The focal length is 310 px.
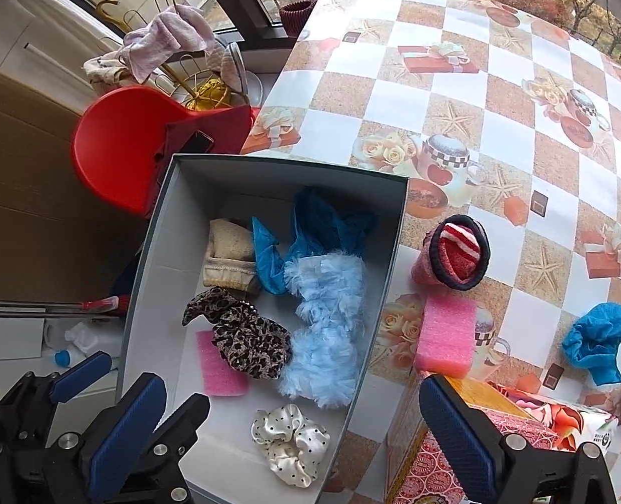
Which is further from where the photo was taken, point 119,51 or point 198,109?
point 198,109

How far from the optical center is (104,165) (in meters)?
0.567

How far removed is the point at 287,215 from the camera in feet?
1.055

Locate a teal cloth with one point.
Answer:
(599, 340)

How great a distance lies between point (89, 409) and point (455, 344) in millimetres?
1104

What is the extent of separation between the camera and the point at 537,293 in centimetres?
24.5

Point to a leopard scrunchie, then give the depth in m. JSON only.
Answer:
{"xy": [249, 335], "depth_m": 0.260}

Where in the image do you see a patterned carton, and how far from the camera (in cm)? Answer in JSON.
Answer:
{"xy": [429, 470], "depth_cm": 11.7}

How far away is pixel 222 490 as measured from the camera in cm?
20.1

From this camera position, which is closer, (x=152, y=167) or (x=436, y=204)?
(x=436, y=204)

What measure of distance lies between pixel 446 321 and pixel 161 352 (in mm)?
279

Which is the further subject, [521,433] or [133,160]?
[133,160]

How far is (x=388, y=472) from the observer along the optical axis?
164 millimetres

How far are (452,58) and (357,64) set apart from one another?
0.408 feet

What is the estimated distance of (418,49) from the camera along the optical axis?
32.0 centimetres

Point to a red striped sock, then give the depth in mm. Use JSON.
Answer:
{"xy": [456, 253], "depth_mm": 221}

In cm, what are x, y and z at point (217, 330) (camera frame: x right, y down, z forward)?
(-8.0, 6.7, 25.0)

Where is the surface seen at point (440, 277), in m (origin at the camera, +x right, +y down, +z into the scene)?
(0.103, 0.018, 0.229)

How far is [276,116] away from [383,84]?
13.5 cm

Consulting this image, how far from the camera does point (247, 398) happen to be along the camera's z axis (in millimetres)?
291

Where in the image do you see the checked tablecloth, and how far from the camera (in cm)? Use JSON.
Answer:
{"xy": [514, 96], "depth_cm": 28.1}

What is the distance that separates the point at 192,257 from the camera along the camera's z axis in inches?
12.39

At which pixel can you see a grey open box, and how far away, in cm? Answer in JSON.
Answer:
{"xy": [139, 295], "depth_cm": 24.5}
